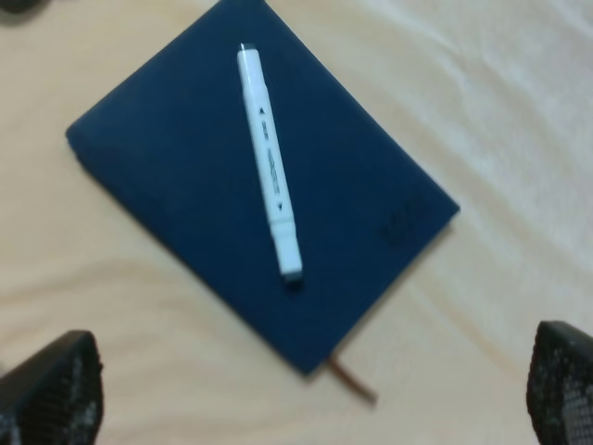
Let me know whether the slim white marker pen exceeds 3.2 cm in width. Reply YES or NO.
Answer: NO.
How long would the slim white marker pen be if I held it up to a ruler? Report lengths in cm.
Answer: 15.4
